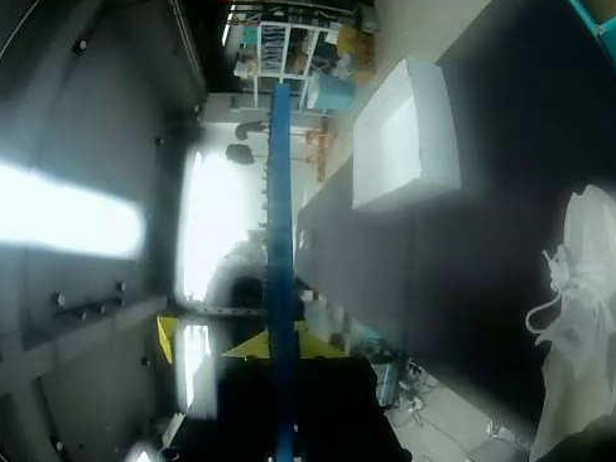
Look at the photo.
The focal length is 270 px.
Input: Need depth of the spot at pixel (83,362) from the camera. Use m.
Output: 1.89 metres
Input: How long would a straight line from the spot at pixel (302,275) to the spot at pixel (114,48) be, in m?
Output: 3.30 metres
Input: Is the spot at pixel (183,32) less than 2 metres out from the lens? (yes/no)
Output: no
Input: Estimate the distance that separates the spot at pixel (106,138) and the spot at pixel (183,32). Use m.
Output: 1.99 metres
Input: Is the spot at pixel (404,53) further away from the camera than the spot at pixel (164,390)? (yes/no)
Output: no
